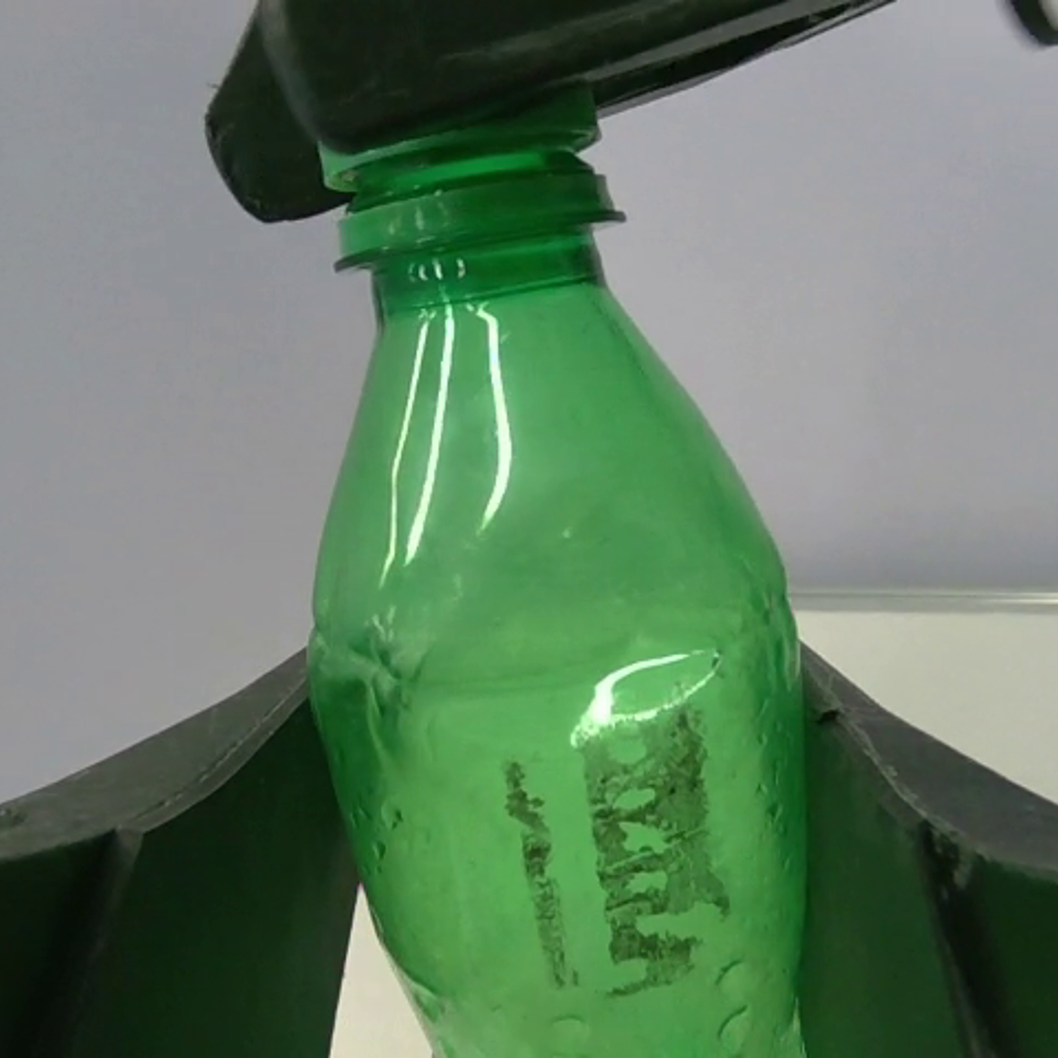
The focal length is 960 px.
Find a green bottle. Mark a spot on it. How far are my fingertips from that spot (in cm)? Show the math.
Where the fingertips would meet: at (576, 649), depth ~ 14.9 cm
Green bottle: at (554, 644), depth ~ 9.1 cm
Ahead = object depth - fingertip depth = 9.1 - 14.9 = -5.8 cm
Right of the fingertips ~ 0.0 cm
Down from the fingertips ~ -0.7 cm
Total distance = sqrt(ahead**2 + right**2 + down**2) = sqrt((-5.8)**2 + 0.0**2 + (-0.7)**2) = 5.8 cm
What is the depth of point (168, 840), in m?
0.074
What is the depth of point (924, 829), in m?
0.075
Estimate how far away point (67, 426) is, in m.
0.680
